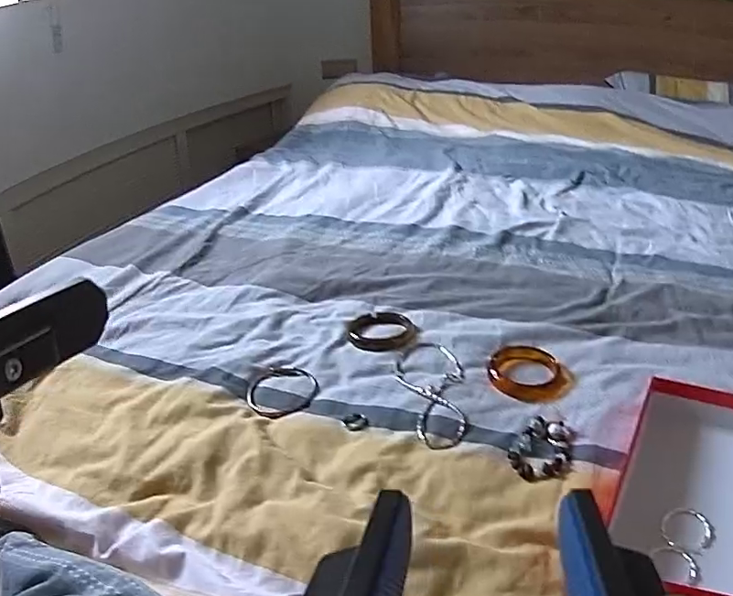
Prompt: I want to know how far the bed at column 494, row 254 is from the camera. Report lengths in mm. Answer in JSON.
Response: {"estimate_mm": 782}

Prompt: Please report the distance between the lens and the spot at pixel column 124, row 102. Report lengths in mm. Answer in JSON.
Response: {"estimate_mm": 1647}

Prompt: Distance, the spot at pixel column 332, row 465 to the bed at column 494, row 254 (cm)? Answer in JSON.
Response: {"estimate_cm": 44.1}

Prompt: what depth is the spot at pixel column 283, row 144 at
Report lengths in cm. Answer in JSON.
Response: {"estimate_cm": 153.8}

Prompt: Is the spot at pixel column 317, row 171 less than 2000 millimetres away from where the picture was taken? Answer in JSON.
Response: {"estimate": true}

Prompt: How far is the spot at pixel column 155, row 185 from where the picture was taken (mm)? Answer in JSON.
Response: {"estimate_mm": 1848}

